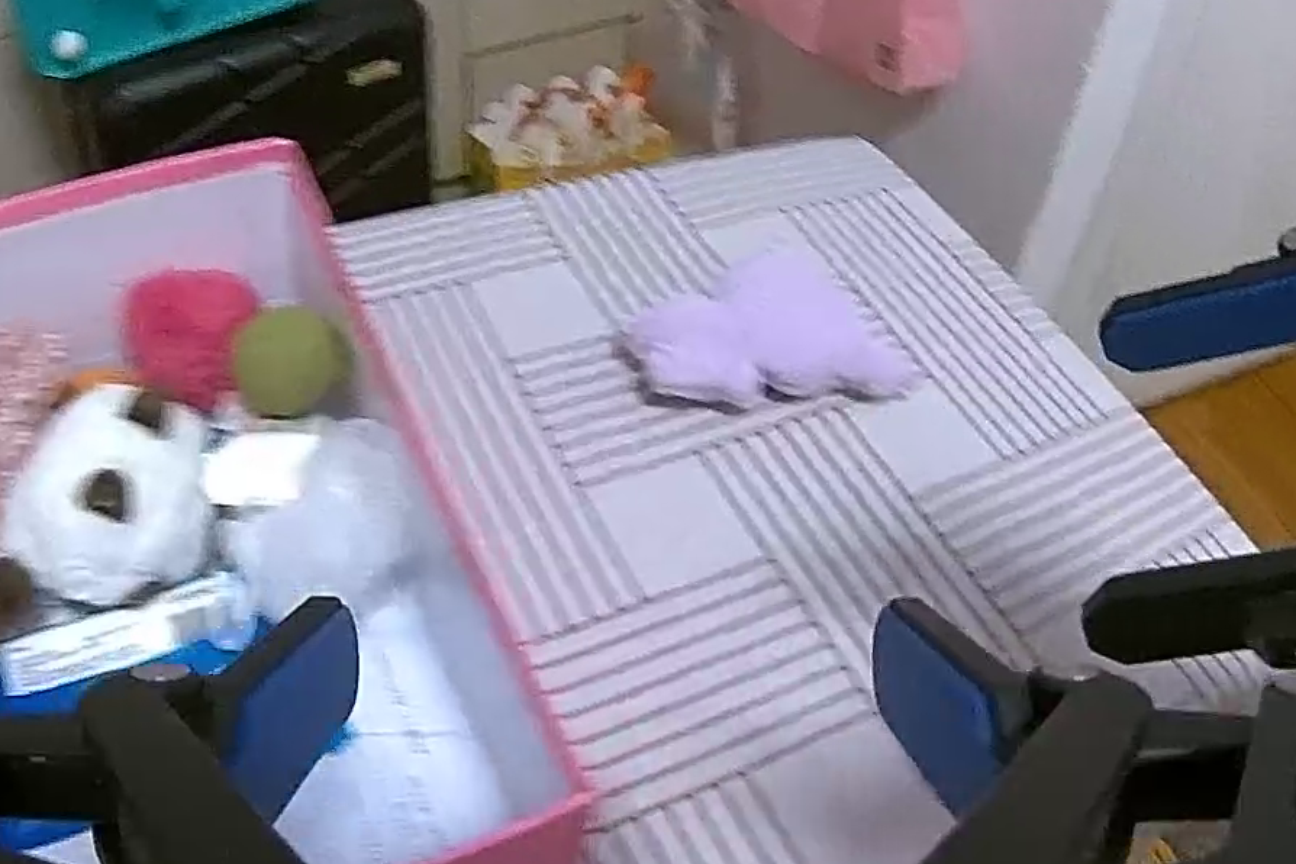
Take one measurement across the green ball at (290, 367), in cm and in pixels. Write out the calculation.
Physical size ≈ 3.9 cm
Opposite edges: (290, 306), (290, 416)
Apparent size = 416 − 306 = 110 px
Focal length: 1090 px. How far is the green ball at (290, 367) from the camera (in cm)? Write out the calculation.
Depth = focal length × physical size / apparent size = 1090 × 3.9 / 110 = 38.6 cm
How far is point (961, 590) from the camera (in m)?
0.406
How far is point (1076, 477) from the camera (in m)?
0.453
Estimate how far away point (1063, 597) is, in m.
0.404
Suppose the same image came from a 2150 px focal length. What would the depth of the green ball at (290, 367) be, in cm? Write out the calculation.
Depth = focal length × physical size / apparent size = 2150 × 3.9 / 110 = 76.2 cm
